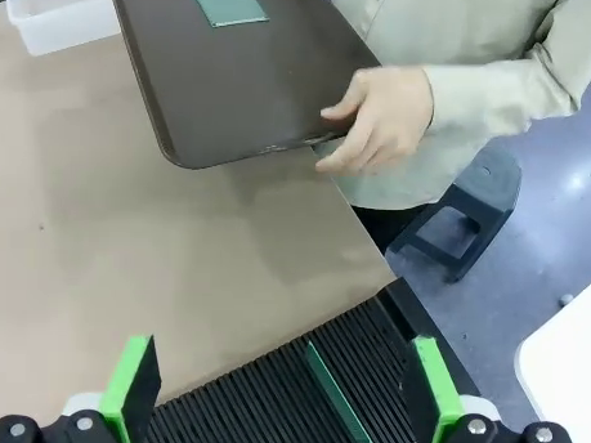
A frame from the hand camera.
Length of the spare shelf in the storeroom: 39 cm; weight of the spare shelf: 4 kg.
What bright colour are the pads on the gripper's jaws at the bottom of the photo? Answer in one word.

Green

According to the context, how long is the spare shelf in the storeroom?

The spare shelf is 39 cm long.

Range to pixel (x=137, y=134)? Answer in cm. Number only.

65.9

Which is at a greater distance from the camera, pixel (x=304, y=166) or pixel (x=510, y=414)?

pixel (x=510, y=414)

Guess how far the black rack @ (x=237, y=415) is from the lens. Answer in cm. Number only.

46.6

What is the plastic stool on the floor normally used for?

Sitting on

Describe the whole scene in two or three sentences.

A person in a pale long-sleeved top stands at a table covered in brown material, with a hand by a dark tray that has a flat greenish piece on it. In front of the gripper is a black ridged rack with a thin green panel standing in one of its slots. A dark plastic stool stands on the floor to the right.

